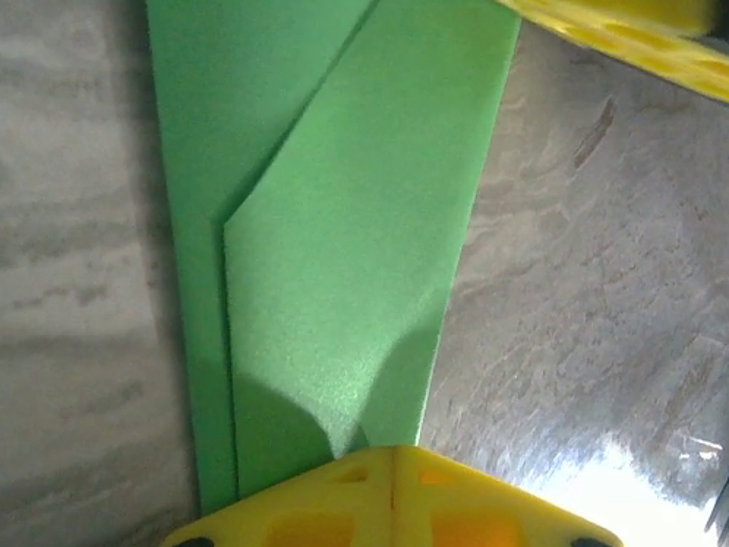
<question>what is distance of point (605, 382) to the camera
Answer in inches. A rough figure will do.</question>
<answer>about 6 inches</answer>
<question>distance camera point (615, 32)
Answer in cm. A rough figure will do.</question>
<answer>about 8 centimetres</answer>
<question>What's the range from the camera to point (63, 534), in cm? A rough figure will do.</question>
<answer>about 6 centimetres</answer>
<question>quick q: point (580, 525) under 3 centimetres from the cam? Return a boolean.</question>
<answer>false</answer>
